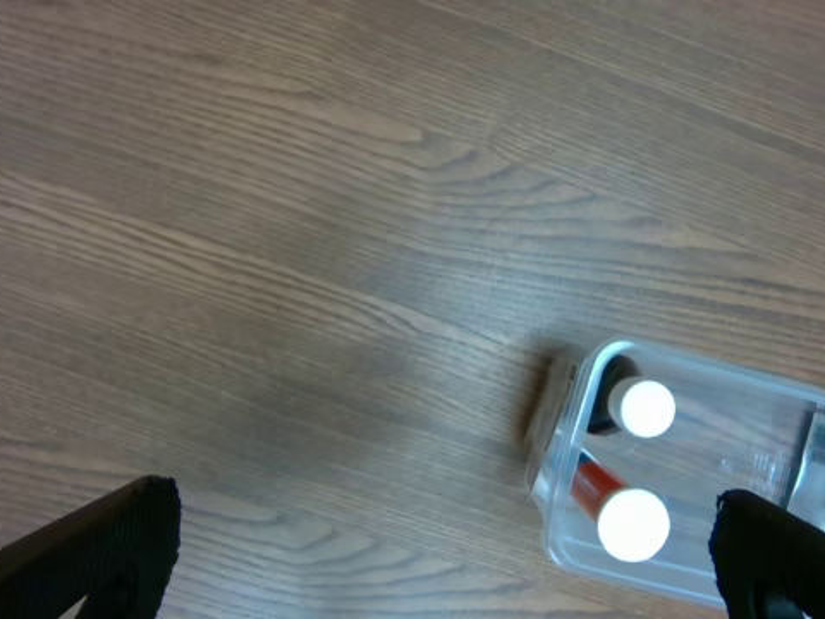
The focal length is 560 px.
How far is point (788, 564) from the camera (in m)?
0.075
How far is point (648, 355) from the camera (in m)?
0.337
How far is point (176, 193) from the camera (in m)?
0.376
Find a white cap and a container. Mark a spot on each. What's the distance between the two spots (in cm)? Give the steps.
White cap: at (635, 518), depth ≈ 26.3 cm
Container: at (741, 441), depth ≈ 41.7 cm
Gap in the image plane ≈ 13.3 cm
Depth gap = 41.7 − 26.3 = 15.4 cm
Straight-line distance = √(gap in the image plane² + depth gap²) = √(13.3² + 15.4²) = 20.3 cm
